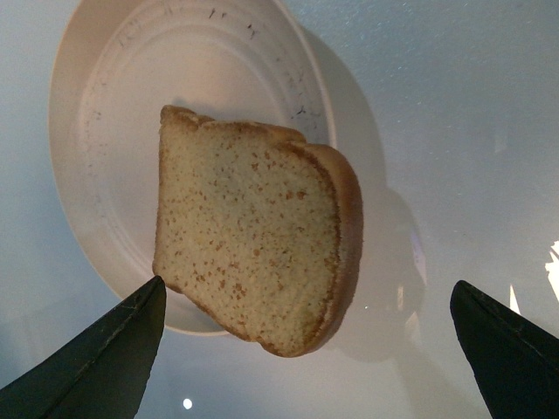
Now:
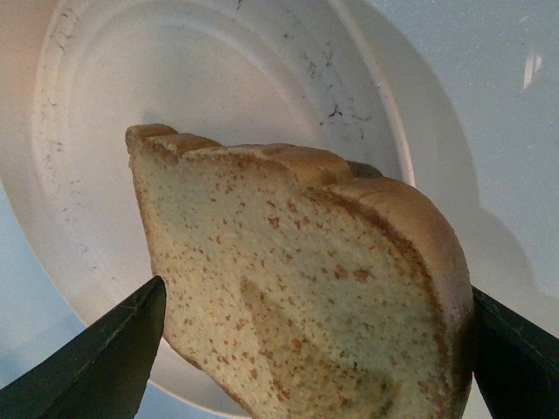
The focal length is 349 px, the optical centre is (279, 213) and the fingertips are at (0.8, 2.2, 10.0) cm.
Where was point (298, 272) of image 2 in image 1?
[265, 199]
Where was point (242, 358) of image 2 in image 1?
[216, 273]
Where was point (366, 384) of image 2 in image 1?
[295, 270]
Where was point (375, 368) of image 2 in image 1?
[302, 257]
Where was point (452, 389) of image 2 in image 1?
[341, 260]
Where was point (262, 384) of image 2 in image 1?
[227, 290]
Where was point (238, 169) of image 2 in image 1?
[237, 133]
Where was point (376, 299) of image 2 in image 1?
[306, 209]
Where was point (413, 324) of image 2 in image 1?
[324, 221]
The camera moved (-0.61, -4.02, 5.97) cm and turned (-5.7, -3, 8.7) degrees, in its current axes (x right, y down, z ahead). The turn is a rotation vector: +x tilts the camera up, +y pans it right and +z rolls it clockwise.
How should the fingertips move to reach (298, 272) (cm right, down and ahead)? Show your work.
In image 1: (265, 199)
Lens distortion: small
Corrected for the turn = (265, 199) rotated by (5.7, 3, -8.7) degrees = (279, 165)
Parallax in y = 165 - 272 = -107 px
Pixels from centre = 165 - 213 = -48 px
Depth = (focal length * move down - pixels from centre * move ahead) / parallax = (349 * (-4.02) - (-48) * 5.97) / (-107) = (-1402.98 - (-286.56)) / (-107) = -1116.42 / (-107) = 10.4 cm
Right of the camera = (x - centre x) * depth / focal length = (298 - 279) * 10.4 / 349 = 0.6 cm
Down from the camera = (y - centre y) * depth / focal length = (272 - 213) * 10.4 / 349 = 1.8 cm
From the fingertips = (right, down, depth) - fingertips = (0.6, 1.8, 10.4) - (0.8, 2.2, 10.0) = (-0.2, -0.4, 0.4) cm
Is that point where the fingertips would close? maybe
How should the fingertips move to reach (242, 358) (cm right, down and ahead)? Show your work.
In image 1: (216, 273)
Lens distortion: small
Corrected for the turn = (216, 273) rotated by (5.7, 3, -8.7) degrees = (242, 245)
Parallax in y = 245 - 358 = -113 px
Pixels from centre = 245 - 213 = 32 px
Depth = (focal length * move down - pixels from centre * move ahead) / parallax = (349 * (-4.02) - 32 * 5.97) / (-113) = (-1402.98 - 191.04) / (-113) = -1594.02 / (-113) = 14.1 cm
Right of the camera = (x - centre x) * depth / focal length = (242 - 279) * 14.1 / 349 = -1.5 cm
Down from the camera = (y - centre y) * depth / focal length = (358 - 213) * 14.1 / 349 = 5.9 cm
From the fingertips = (right, down, depth) - fingertips = (-1.5, 5.9, 14.1) - (0.8, 2.2, 10.0) = (-2.3, 3.7, 4.1) cm
Is that point where the fingertips would close? no
